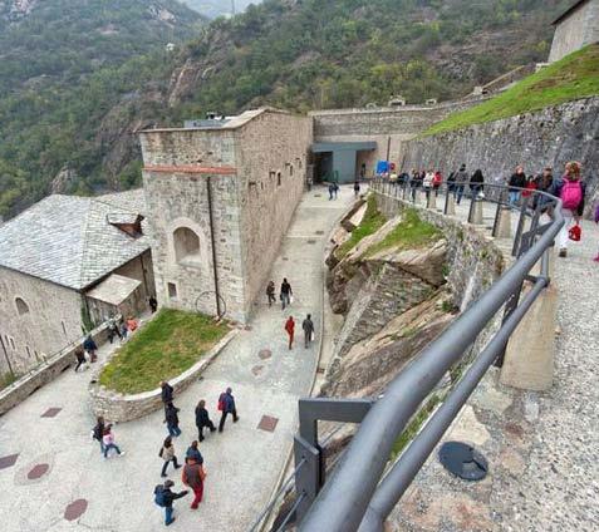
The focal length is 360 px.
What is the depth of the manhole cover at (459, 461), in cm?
215.4
